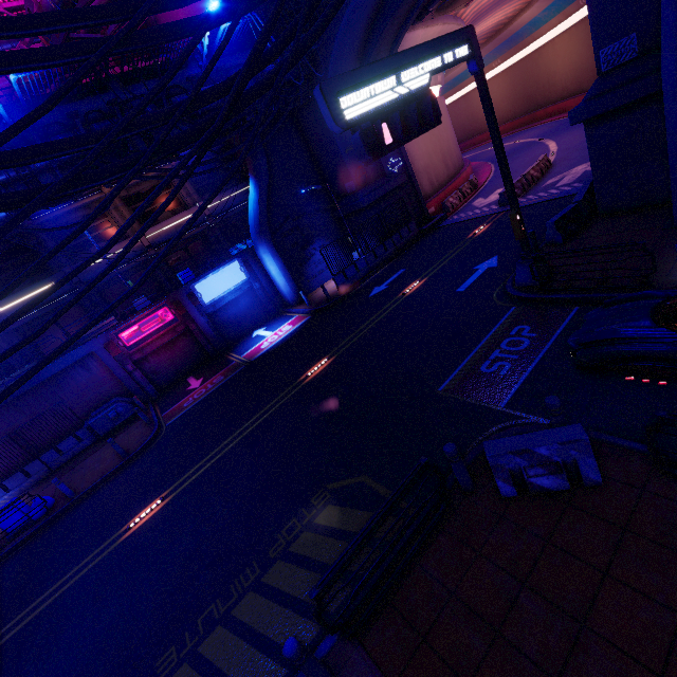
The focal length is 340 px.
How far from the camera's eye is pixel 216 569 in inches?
299

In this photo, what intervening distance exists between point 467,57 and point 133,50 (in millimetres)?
8968

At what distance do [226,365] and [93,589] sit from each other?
12015mm

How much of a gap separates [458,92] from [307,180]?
4716 centimetres

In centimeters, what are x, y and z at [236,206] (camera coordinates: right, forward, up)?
(-841, 2788, 1085)

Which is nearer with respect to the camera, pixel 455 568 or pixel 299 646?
pixel 299 646

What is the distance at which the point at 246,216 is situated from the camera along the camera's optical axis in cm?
2925

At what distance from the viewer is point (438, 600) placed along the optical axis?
16.2 feet

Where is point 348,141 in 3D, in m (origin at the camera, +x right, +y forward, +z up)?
(0.64, 21.39, 12.47)

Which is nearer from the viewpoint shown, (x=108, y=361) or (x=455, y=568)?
(x=455, y=568)

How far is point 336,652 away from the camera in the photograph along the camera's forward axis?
5000 mm

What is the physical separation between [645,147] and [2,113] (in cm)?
2090

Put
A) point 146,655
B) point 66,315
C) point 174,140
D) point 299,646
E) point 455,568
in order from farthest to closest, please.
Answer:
point 66,315 > point 146,655 > point 455,568 > point 299,646 > point 174,140

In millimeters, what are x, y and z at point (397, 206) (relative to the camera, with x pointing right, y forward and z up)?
(4068, 23453, 9125)

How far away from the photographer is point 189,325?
21797mm

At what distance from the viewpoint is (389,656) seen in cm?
466

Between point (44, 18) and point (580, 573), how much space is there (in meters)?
7.78

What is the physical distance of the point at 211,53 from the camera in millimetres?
14461

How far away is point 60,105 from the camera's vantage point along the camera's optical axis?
1224cm

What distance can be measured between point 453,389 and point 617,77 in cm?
1132

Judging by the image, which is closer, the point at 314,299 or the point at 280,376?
the point at 280,376

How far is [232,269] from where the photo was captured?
73.3 feet

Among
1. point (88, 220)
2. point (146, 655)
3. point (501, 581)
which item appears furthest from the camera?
point (146, 655)
